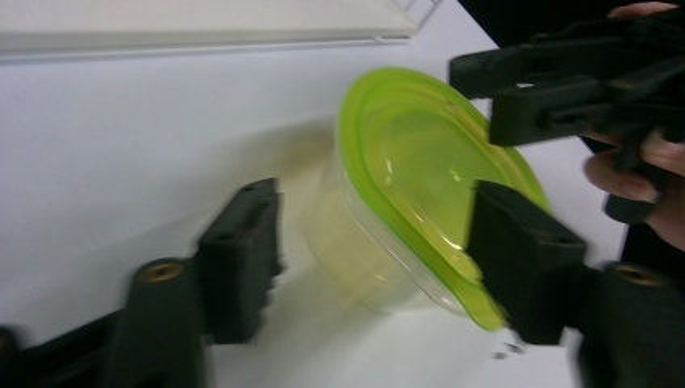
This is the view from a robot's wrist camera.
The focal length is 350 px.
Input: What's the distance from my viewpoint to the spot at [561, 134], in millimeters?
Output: Roughly 144 millimeters.
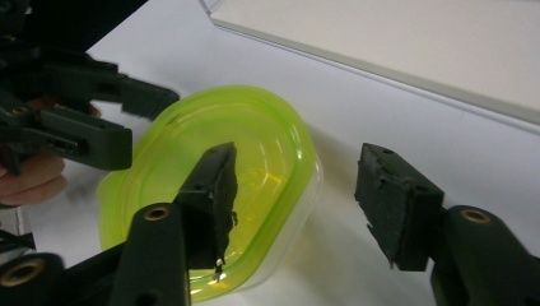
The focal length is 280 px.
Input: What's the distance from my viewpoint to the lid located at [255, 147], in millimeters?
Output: Roughly 125 millimeters.
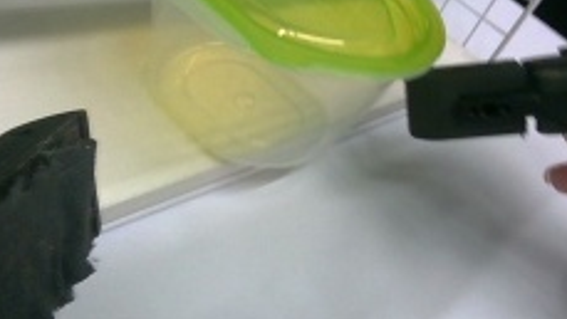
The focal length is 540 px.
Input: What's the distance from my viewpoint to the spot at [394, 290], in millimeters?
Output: Roughly 199 millimeters.
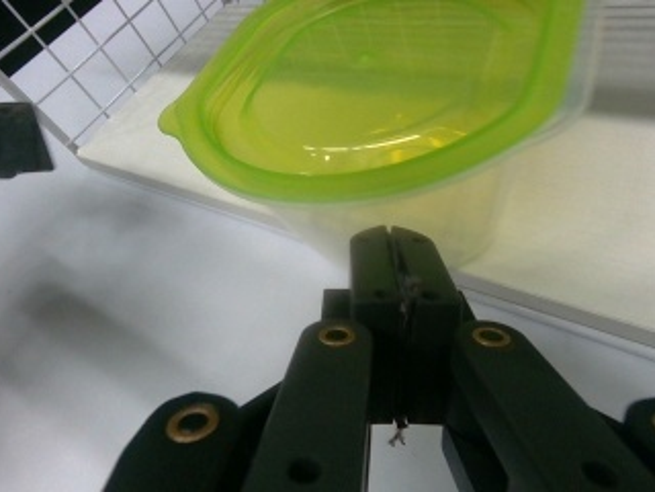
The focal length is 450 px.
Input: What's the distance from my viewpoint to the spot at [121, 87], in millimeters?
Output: Roughly 320 millimeters.
